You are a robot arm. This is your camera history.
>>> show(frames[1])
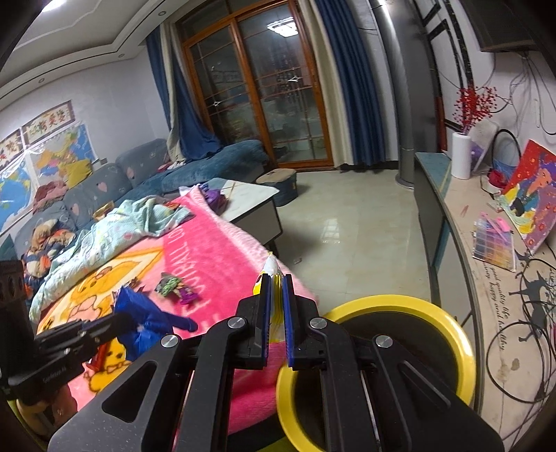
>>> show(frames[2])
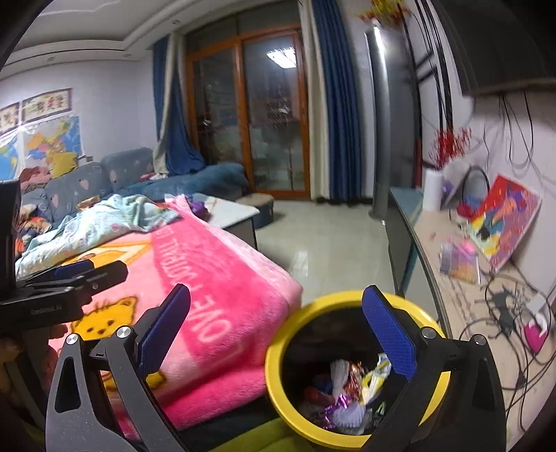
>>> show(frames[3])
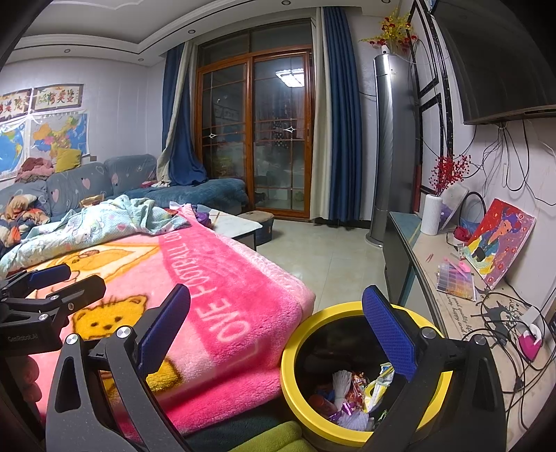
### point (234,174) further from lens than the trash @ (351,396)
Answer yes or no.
yes

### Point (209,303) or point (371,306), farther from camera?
point (209,303)

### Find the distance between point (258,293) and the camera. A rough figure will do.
about 33 centimetres

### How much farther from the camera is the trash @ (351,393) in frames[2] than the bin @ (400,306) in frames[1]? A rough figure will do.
5 centimetres

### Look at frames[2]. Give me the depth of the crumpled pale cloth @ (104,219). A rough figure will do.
about 54 centimetres

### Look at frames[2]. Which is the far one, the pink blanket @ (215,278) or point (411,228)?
point (411,228)

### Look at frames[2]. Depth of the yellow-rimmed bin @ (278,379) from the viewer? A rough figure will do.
about 22 centimetres

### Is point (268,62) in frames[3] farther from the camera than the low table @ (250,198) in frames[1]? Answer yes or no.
yes

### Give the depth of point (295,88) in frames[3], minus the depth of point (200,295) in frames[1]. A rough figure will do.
186 centimetres

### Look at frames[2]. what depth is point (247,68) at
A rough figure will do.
about 213 centimetres

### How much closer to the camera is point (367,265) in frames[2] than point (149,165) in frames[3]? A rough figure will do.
149 centimetres

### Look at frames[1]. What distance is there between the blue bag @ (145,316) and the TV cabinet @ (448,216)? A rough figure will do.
about 77 centimetres

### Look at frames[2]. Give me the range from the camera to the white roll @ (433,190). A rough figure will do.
about 80 centimetres

